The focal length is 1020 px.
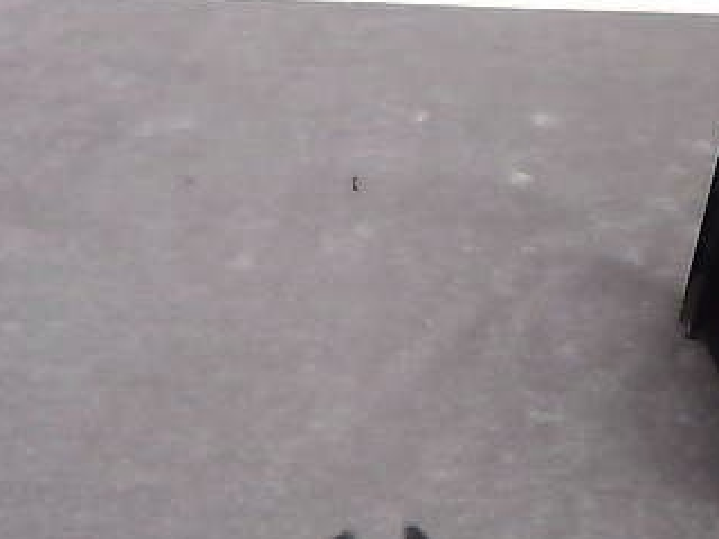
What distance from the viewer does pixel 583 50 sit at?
24.97 inches

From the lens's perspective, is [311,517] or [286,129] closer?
[311,517]

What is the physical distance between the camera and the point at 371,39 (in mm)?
647

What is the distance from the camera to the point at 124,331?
0.367 metres

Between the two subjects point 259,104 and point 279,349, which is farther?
point 259,104

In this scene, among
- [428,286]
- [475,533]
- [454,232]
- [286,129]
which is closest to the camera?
[475,533]

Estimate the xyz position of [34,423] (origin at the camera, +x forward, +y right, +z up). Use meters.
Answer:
(0.322, -0.102, -0.049)

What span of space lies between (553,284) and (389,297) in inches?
2.57

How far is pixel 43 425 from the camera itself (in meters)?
0.322

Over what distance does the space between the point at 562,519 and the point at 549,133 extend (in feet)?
0.918

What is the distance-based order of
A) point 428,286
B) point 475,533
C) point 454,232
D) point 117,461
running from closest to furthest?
1. point 475,533
2. point 117,461
3. point 428,286
4. point 454,232

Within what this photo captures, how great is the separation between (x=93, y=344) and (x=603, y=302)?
189 millimetres

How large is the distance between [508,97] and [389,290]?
0.214m

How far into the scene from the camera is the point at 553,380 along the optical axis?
0.343 metres

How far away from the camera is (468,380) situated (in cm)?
34.3

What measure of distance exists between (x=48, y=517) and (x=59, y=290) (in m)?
0.123

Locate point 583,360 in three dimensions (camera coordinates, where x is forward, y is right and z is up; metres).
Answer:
(0.354, 0.078, -0.032)

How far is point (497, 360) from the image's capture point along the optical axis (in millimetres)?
353

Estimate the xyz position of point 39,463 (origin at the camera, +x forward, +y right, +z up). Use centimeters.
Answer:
(30.6, -9.6, -5.8)

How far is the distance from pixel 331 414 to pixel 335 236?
0.118 meters

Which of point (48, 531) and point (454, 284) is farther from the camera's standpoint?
point (454, 284)

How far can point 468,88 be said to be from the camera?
575mm

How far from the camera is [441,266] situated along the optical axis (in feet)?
1.344
